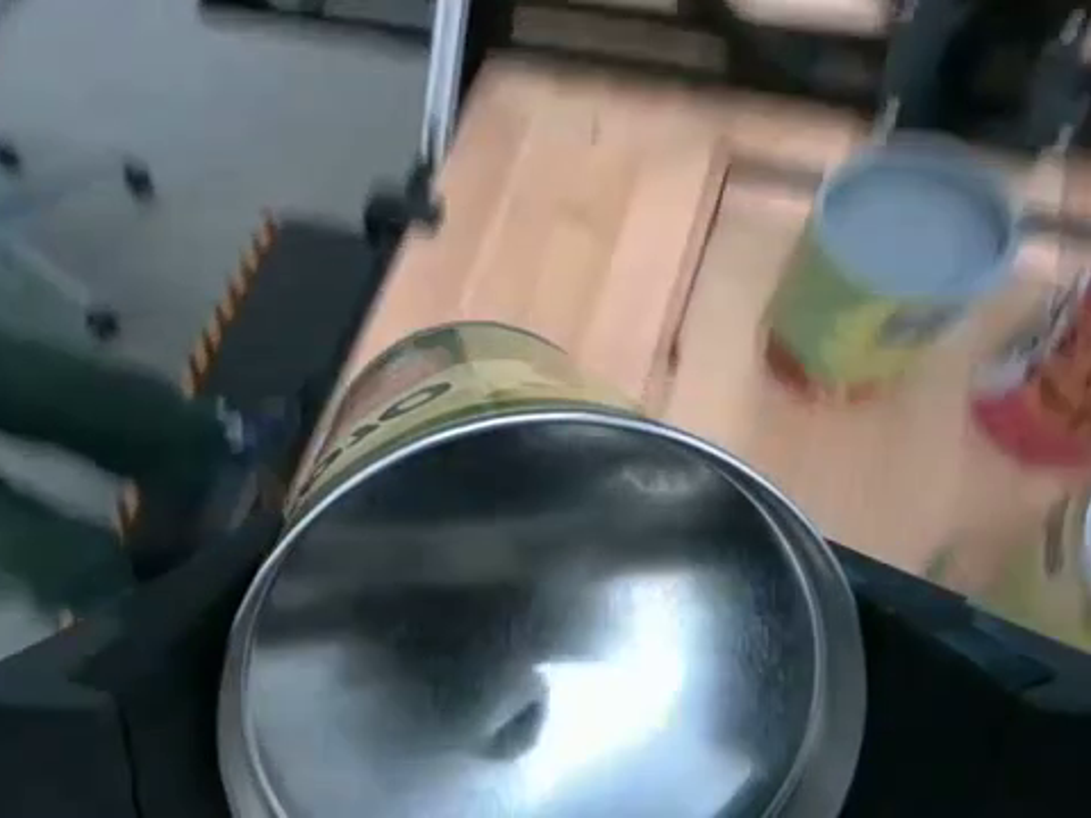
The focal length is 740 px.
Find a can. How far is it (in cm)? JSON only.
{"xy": [905, 248], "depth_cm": 24.4}
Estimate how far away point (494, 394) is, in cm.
8.7
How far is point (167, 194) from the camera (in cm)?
168.6
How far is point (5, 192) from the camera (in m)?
1.750
